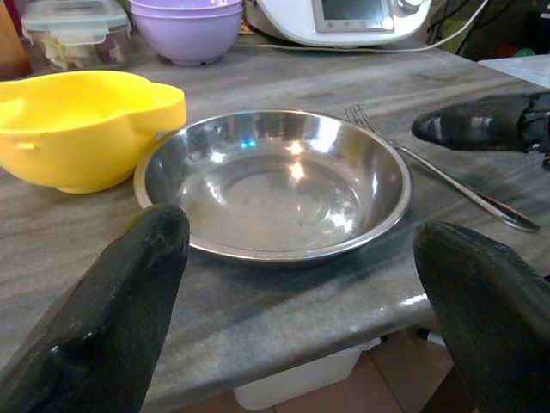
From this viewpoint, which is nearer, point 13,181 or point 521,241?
point 521,241

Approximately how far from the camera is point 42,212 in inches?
8.44

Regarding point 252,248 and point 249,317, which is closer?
point 249,317

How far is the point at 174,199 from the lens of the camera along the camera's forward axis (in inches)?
8.28

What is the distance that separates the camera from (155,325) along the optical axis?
0.077 m

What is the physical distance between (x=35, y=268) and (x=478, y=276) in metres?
0.201

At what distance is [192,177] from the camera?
23.0 centimetres

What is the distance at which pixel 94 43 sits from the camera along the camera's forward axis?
1.290 feet

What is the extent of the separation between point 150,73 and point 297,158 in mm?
275

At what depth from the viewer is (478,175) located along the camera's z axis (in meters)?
0.261

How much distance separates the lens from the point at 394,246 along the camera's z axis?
0.199 meters

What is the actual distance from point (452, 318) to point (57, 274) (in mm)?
182

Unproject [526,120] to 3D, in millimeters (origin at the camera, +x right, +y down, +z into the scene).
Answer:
(136, -47, 189)

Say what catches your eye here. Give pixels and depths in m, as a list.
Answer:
- steel bowl (275, 184): 0.240 m

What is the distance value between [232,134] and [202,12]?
0.735 ft

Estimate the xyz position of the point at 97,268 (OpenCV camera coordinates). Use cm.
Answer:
(-3.5, 1.2, 6.7)

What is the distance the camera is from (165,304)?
8.3 cm
